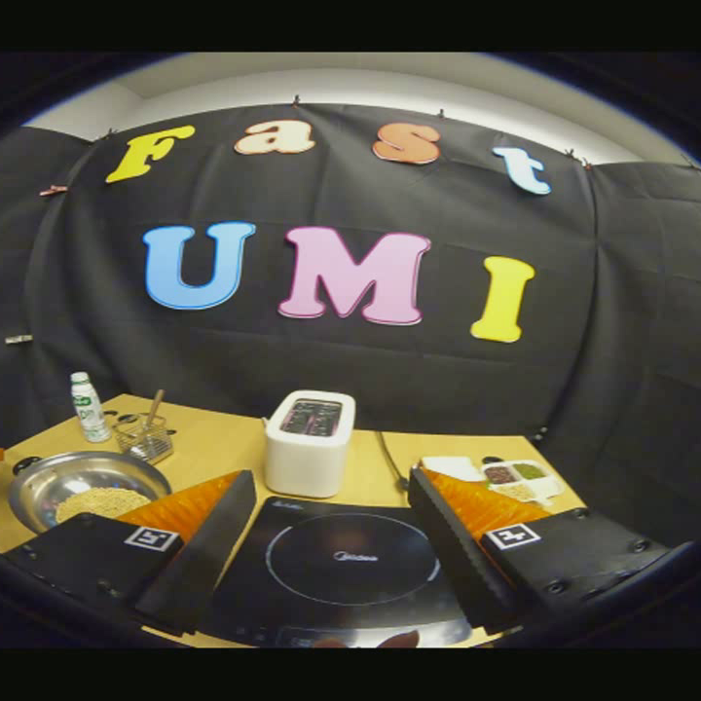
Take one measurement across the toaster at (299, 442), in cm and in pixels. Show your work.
Actual span ≈ 11.2 cm
Endpoints: (267, 438), (348, 448)
Apparent span = √((348 − 267)² + (448 − 438)²) = 82 px
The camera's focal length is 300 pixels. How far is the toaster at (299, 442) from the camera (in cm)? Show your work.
Depth = focal length × actual span / apparent span = 300 × 11.2 / 82 = 41.0 cm
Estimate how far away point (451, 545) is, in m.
0.079
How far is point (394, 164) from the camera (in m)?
0.539
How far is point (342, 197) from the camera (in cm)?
58.7
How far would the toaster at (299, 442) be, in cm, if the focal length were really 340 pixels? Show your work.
Depth = focal length × actual span / apparent span = 340 × 11.2 / 82 = 46.4 cm
